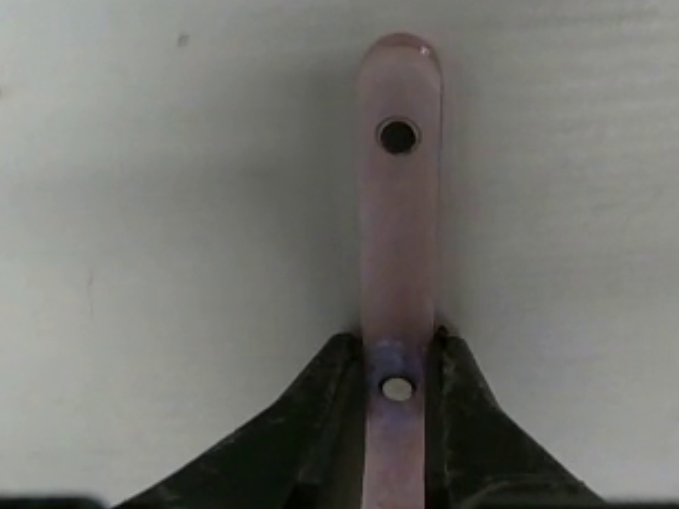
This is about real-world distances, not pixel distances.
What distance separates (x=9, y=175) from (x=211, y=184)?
0.031 meters

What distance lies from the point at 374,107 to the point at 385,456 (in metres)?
0.060

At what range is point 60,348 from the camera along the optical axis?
0.158m

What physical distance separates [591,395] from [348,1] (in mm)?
80

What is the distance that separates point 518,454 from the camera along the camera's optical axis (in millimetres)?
90

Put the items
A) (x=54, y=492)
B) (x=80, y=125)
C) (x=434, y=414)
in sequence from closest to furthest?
1. (x=434, y=414)
2. (x=80, y=125)
3. (x=54, y=492)

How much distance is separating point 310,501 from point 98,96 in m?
0.074

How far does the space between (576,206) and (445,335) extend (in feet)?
0.096

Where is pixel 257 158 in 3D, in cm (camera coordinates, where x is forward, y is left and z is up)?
(13.3, 1.2, 1.4)

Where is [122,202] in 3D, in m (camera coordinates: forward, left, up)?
(0.140, 0.034, 0.008)

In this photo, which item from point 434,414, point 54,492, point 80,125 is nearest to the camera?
point 434,414

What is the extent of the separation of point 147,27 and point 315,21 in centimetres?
2.4

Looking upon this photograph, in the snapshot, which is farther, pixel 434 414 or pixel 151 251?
pixel 151 251

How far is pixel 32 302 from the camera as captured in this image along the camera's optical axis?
0.503 feet

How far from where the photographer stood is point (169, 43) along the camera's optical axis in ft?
0.409

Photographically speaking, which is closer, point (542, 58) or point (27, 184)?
point (542, 58)

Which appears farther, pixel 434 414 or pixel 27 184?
pixel 27 184

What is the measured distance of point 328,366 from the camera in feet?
0.408

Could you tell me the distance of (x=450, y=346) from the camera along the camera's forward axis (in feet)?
0.436

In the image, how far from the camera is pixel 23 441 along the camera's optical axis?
0.567 ft

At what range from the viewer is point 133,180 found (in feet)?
0.452

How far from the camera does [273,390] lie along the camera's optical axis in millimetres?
158

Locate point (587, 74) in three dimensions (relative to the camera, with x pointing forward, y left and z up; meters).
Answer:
(0.119, -0.035, 0.025)
